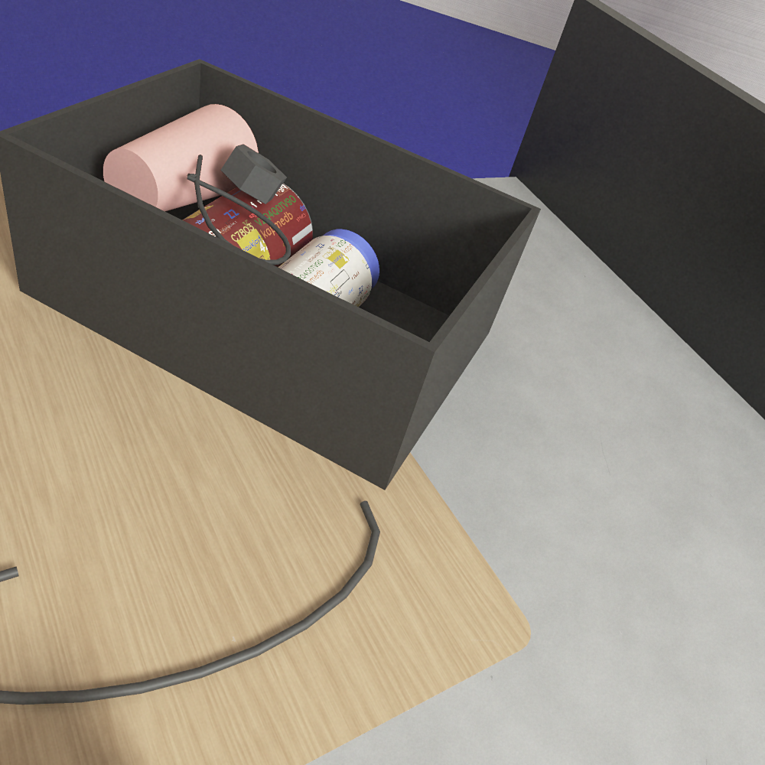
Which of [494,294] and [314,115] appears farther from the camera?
[314,115]

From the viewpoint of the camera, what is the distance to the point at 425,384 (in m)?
0.396

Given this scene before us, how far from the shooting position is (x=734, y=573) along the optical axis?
46.7 cm

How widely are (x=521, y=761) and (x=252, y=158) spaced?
1.328 ft

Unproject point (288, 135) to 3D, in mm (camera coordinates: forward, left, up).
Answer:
(567, 76, 197)

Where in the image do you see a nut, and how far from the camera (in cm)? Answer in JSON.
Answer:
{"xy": [253, 174], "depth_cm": 48.9}

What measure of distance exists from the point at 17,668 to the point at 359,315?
0.776 feet

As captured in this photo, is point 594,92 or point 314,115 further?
point 594,92

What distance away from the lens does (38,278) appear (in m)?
0.491

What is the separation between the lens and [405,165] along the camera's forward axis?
1.759ft

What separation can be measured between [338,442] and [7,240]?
316 millimetres

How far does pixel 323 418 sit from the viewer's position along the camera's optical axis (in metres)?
0.440

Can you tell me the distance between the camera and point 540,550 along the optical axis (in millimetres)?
446

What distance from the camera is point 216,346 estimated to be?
1.466 feet

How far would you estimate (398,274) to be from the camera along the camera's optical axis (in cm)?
59.5

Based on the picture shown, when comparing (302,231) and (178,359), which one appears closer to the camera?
(178,359)

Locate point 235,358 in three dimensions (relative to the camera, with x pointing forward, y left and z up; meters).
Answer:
(0.445, 0.092, 0.015)

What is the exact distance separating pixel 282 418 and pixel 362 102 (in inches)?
91.80
